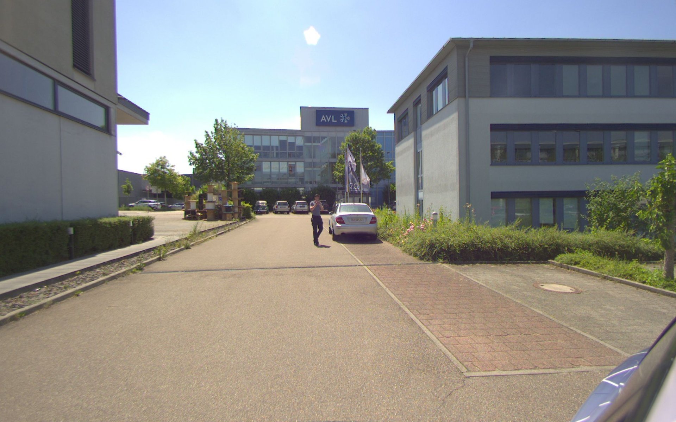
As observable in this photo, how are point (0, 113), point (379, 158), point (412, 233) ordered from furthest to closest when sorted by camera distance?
1. point (379, 158)
2. point (412, 233)
3. point (0, 113)

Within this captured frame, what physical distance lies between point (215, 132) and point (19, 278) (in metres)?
36.1

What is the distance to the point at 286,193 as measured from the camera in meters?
45.9

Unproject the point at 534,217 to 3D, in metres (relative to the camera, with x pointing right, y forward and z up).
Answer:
(9.90, 17.20, -0.49)

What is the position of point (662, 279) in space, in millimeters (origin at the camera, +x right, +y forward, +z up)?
(5915, 6295, -1259)

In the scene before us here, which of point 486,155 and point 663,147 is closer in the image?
point 486,155

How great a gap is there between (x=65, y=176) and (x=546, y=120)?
1959cm

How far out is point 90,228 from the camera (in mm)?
8887

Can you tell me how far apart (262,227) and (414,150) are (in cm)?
1167

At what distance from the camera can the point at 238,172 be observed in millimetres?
39667

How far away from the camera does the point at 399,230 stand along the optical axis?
12350 millimetres

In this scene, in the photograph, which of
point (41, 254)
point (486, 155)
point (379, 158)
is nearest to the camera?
point (41, 254)

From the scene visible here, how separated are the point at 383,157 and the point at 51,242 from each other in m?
39.0

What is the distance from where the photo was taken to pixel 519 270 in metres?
7.72

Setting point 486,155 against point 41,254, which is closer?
point 41,254

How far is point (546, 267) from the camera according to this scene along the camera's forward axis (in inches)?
321

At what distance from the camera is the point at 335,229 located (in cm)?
1341

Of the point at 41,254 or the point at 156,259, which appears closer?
the point at 41,254

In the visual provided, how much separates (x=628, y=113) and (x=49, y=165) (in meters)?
23.7

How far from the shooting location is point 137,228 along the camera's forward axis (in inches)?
456

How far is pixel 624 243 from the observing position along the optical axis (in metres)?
9.29

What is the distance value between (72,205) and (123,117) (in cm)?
587

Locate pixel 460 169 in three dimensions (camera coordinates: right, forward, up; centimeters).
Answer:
(613, 1683, 173)
